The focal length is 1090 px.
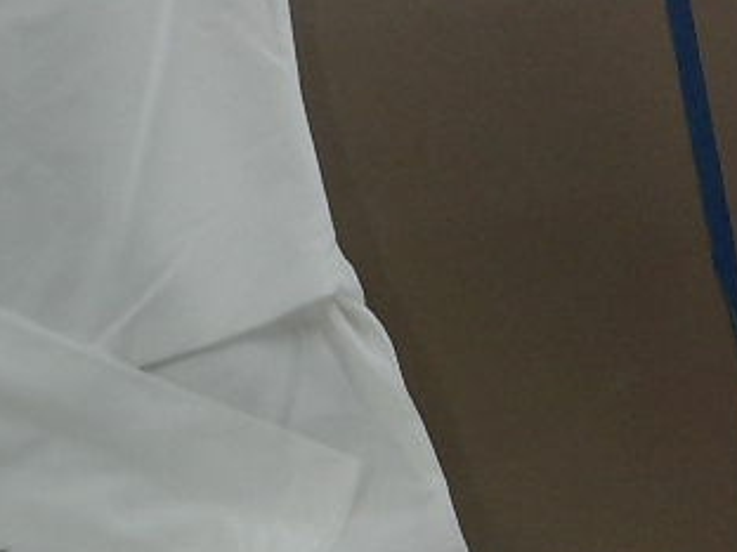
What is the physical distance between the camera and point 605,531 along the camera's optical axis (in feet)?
1.406

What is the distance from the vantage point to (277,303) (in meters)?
0.415

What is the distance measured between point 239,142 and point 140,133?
0.127ft

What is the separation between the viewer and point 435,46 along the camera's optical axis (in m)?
0.431

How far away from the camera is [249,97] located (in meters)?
0.419

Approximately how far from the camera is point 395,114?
1.403 feet

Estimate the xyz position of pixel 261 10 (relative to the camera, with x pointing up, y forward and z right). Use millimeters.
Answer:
(104, 420, -42)

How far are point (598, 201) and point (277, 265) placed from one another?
12.7 cm

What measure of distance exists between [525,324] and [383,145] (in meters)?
0.087

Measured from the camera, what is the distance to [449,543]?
405mm

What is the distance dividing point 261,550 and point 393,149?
0.158m

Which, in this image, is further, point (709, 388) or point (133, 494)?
point (709, 388)

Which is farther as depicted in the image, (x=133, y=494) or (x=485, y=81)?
(x=485, y=81)

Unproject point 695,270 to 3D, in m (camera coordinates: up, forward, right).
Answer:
(0.003, 0.439, 0.125)

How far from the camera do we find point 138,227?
16.20 inches

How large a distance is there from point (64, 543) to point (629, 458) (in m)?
0.213

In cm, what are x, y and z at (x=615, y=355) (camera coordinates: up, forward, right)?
(-3.0, 43.3, 9.3)

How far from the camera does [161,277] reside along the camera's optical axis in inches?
16.20

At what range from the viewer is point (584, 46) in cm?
43.9

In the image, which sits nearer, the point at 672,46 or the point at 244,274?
the point at 244,274

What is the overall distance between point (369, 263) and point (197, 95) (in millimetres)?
93
